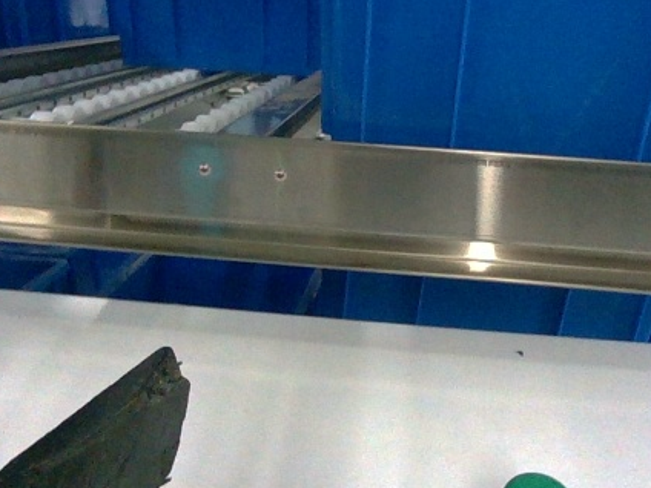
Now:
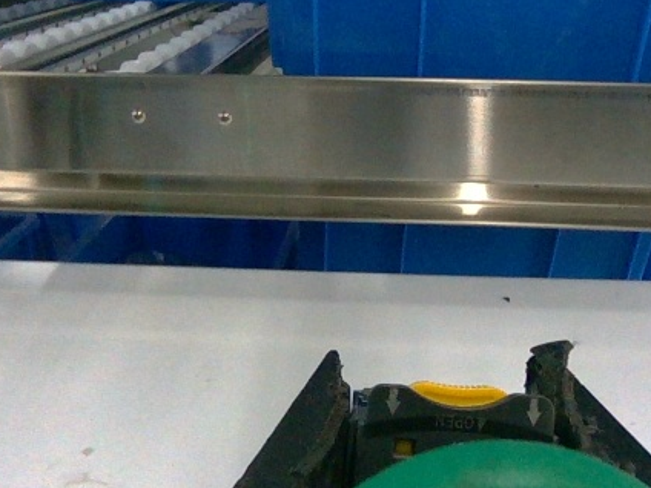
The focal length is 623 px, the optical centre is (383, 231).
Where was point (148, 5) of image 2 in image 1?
[195, 73]
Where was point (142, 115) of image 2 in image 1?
[207, 169]
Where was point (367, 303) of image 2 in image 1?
[392, 349]
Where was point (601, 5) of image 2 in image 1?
[610, 95]
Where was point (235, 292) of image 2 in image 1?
[271, 333]
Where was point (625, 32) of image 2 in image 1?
[631, 119]
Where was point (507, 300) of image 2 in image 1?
[520, 353]
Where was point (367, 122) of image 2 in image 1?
[404, 184]
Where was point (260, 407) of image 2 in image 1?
[293, 437]
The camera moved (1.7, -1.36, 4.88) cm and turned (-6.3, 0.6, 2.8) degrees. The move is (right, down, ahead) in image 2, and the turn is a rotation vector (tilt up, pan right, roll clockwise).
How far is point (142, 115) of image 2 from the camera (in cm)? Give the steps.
Same point in image 1: (207, 169)
Lens distortion: small
With the camera's turn undone = (207, 169) rotated by (6.3, -0.6, -2.8) degrees = (192, 108)
Shift in x = 192 − 142 = 50 px
Pixels from centre = 192 − 383 = -191 px
Depth = (focal length × move right − pixels from centre × move ahead) / shift = (623 × 1.7 − (-191) × 4.88) / 50 = (1059.1 − (-932.08)) / 50 = 1991.18 / 50 = 39.8 cm
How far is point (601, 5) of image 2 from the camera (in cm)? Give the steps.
Same point in image 1: (610, 95)
Lens distortion: small
With the camera's turn undone = (610, 95) rotated by (6.3, -0.6, -2.8) degrees = (601, 11)
Shift in y = 11 − 5 = 6 px, too small to triangulate
Depth ≈ 36.9 cm
